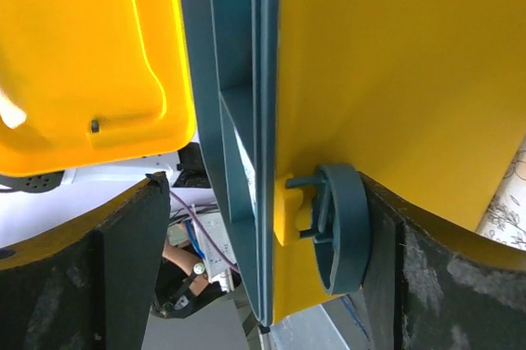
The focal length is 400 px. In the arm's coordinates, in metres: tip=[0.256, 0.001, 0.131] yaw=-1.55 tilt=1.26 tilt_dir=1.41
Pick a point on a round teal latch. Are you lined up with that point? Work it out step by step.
Round teal latch: pixel (340, 225)
Going straight down, the gripper lands at: (257, 181)
Error right in the image ≈ 0.035 m
Error up in the image ≈ 0.012 m (measured parallel to the ground, though from here the point appears below the landing spot)
Image right, in the arm's axes = (cos(yaw), sin(yaw)) = (cos(-1.55), sin(-1.55)) = (0.021, -1.000)
Image up, in the arm's axes = (-sin(yaw), cos(yaw)) = (1.000, 0.021)
Move = error right · image right + error up · image up = 0.035 · (0.021, -1.000) + 0.012 · (1.000, 0.021) = (0.013, -0.035) m
New position = tip + move = (0.256, 0.001) + (0.013, -0.035) = (0.269, -0.034) m
Length of the move = √(0.013² + (-0.035)²) = 0.037 m
Lined up (within 0.02 m)? 0.037 ≥ 0.02, so no
